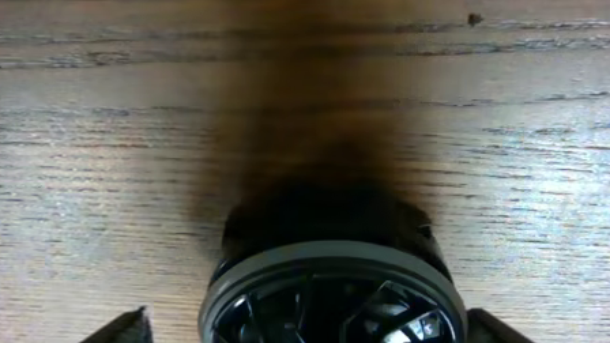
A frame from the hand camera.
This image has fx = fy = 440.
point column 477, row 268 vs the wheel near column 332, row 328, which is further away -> point column 477, row 268
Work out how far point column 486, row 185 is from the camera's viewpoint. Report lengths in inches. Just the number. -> 3.6
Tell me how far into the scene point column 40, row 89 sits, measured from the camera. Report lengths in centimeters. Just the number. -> 8.3
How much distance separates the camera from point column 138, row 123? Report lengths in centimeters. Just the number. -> 8.6
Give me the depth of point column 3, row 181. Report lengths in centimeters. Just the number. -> 9.6
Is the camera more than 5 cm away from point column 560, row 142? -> yes
